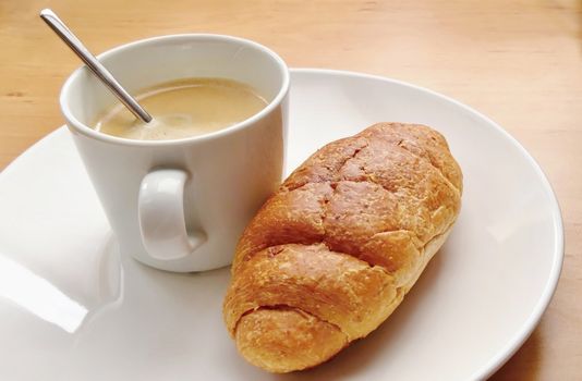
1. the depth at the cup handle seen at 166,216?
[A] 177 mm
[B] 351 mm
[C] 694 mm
B
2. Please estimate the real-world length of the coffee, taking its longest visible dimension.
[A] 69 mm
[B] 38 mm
A
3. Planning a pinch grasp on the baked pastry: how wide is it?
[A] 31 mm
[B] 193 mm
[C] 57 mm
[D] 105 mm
C
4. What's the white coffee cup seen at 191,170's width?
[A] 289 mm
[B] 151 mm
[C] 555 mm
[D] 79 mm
D
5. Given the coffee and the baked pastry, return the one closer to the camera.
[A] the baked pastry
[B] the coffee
A
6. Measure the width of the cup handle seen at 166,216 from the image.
15 mm
